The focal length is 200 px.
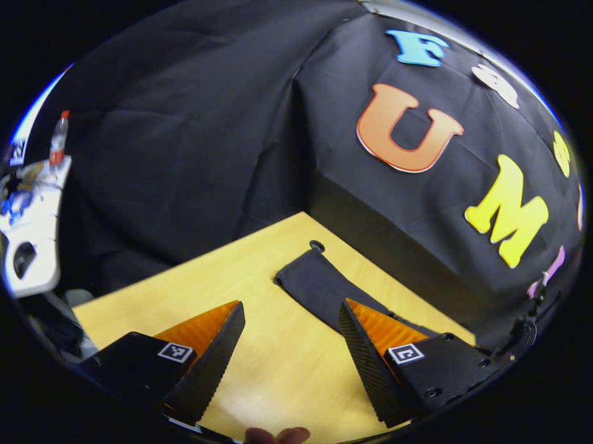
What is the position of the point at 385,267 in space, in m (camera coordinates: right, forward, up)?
(0.306, 0.612, -0.176)

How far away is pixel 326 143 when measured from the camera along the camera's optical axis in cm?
55.3

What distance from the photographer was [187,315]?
0.856 ft

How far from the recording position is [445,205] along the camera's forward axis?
1.429 feet

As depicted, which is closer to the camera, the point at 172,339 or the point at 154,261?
the point at 172,339

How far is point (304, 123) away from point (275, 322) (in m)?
0.631

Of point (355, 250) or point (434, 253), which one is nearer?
point (434, 253)

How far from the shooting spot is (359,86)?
0.454 metres

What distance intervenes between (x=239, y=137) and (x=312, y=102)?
0.272 m

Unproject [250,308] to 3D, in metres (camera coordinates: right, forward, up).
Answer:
(-0.088, 0.335, -0.187)

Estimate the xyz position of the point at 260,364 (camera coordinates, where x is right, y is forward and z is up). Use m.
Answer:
(-0.061, 0.243, -0.268)

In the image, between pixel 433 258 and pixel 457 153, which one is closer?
pixel 457 153

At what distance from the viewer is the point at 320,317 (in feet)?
1.215

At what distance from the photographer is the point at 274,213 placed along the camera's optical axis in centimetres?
77.4

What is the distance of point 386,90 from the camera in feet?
1.388

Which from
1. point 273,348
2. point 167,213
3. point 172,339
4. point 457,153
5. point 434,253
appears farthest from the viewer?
point 167,213

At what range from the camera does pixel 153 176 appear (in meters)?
0.511

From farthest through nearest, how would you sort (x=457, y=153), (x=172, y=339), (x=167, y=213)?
(x=167, y=213) > (x=457, y=153) > (x=172, y=339)

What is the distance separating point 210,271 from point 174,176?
16.32 inches

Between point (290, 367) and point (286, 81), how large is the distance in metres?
0.866

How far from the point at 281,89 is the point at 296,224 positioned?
53.5cm

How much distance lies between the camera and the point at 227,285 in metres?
0.356

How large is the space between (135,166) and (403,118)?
2.708ft
